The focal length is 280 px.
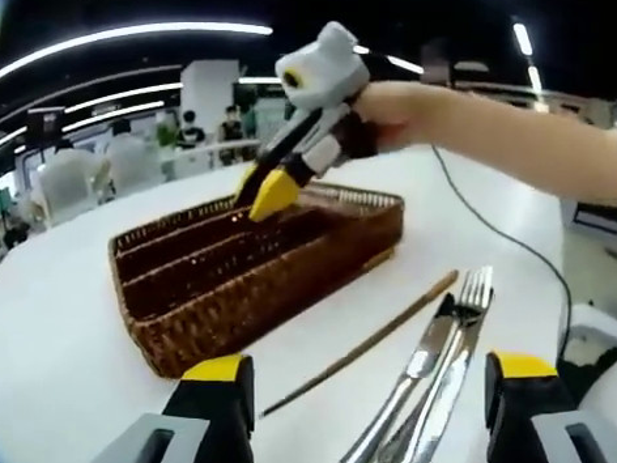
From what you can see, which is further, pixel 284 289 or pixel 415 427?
pixel 284 289

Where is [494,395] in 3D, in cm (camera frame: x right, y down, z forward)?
(6.4, 6.0, 7.0)

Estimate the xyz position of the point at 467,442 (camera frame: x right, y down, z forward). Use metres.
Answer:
(0.081, 0.117, 0.100)

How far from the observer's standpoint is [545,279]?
0.216m

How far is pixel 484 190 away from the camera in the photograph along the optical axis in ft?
1.783

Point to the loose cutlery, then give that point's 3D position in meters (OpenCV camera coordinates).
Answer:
[400,446], at (0.044, 0.115, 0.109)

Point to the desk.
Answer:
(52, 349)

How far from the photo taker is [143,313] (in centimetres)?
22.3

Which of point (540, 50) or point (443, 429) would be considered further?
point (540, 50)

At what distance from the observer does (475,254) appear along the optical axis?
0.952 feet

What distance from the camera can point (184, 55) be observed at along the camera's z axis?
338.9 centimetres

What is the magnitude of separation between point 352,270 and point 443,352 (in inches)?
5.45

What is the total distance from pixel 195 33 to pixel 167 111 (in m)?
1.316

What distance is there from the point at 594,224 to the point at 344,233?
3033 mm

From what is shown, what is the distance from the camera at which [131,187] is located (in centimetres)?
192.1

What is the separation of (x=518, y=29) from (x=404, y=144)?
447.9 cm

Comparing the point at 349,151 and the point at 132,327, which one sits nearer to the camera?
the point at 132,327

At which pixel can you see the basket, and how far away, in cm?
[251,271], 20.5 cm

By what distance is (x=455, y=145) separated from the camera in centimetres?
24.2

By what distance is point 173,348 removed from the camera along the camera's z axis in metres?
0.166
